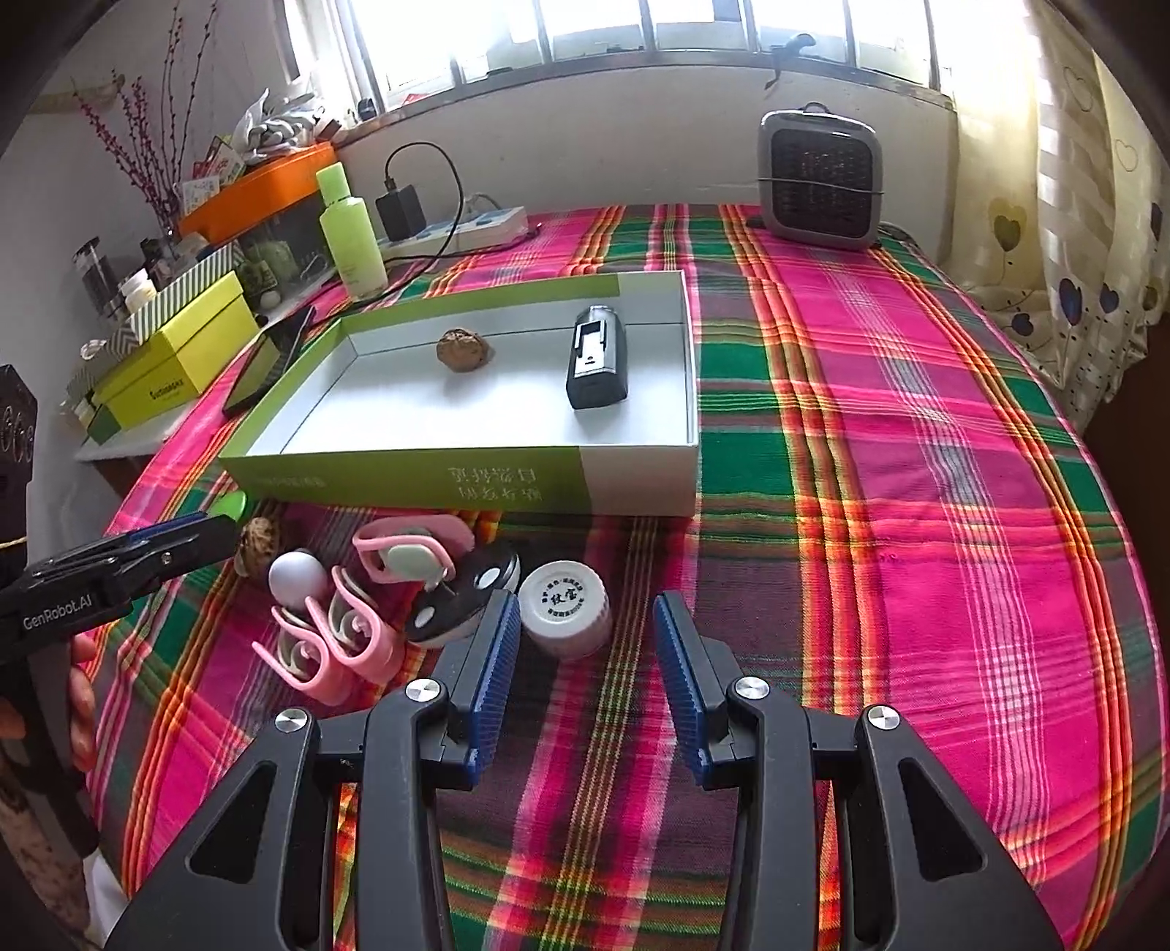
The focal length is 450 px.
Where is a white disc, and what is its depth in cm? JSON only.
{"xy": [562, 595], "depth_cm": 12.9}
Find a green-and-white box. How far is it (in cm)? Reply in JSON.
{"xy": [367, 421], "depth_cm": 23.8}
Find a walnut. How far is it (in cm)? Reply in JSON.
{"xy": [461, 351], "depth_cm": 23.6}
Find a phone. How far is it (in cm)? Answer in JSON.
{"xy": [278, 348], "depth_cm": 34.0}
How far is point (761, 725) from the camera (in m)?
0.067
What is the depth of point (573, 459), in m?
0.148
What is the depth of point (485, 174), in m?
0.532
